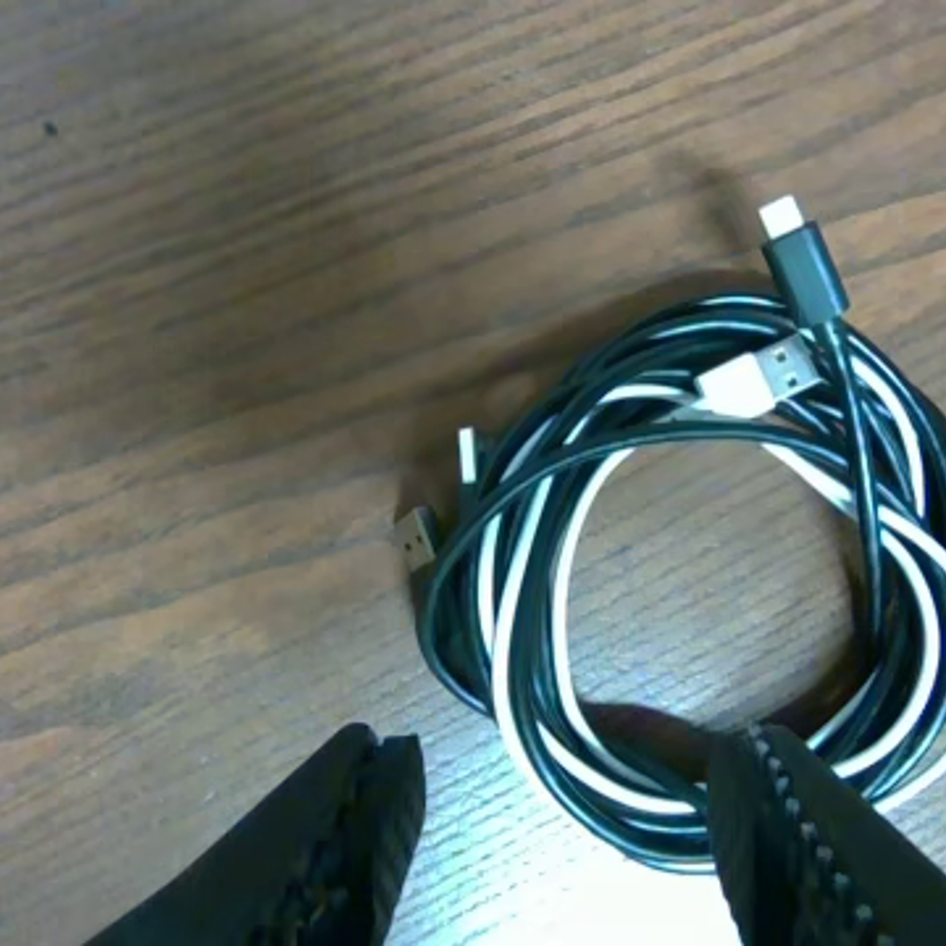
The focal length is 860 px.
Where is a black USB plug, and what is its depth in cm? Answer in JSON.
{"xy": [800, 258], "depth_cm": 17.8}
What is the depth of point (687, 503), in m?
0.209
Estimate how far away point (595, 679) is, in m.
0.204
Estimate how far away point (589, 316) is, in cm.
20.8
